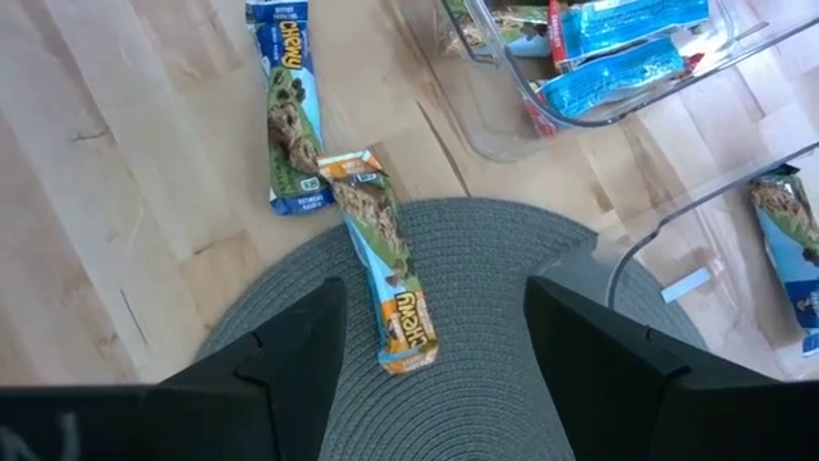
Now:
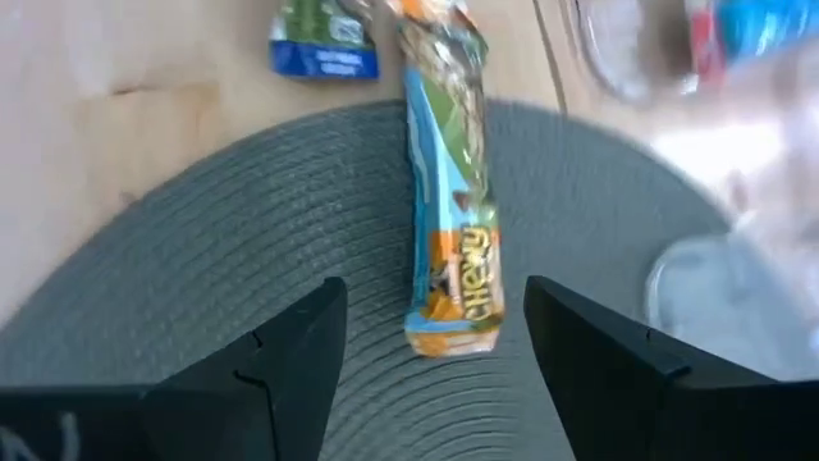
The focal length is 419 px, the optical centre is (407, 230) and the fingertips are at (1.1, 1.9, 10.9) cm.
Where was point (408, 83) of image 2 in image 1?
[345, 219]
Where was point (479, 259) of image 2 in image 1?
[410, 311]
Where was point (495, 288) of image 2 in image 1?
[426, 324]
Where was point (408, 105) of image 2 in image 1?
[351, 227]
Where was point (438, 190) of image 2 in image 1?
[375, 279]
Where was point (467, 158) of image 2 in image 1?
[389, 253]
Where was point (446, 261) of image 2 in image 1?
[389, 319]
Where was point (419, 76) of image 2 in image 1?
[347, 215]
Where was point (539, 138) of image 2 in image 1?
[439, 220]
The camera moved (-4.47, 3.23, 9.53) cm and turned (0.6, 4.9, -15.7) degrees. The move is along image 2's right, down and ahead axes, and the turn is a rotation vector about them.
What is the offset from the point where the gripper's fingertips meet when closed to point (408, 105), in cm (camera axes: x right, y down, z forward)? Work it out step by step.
Same point in image 1: (351, 227)
Lens distortion: small
With the camera's turn undone = (351, 227) rotated by (-0.6, -4.9, 15.7) degrees = (317, 211)
Disparity in y = 211 - 105 = 106 px
Pixels from centre = 211 - 230 = -19 px
Depth = (focal length * move down - pixels from centre * move ahead) / disparity = (419 * 3.23 - (-19) * 9.53) / 106 = (1353.37 - (-181.07)) / 106 = 1534.44 / 106 = 14.5 cm
Right of the camera = (x - centre x) * depth / focal length = (408 - 407) * 14.5 / 419 = 0.0 cm
Down from the camera = (y - centre y) * depth / focal length = (105 - 230) * 14.5 / 419 = -4.3 cm
Offset = (right, down, depth) - fingertips = (0.0, -4.3, 14.5) - (1.1, 1.9, 10.9) = (-1.1, -6.2, 3.6) cm
Would the fingertips close on that exact spot? no
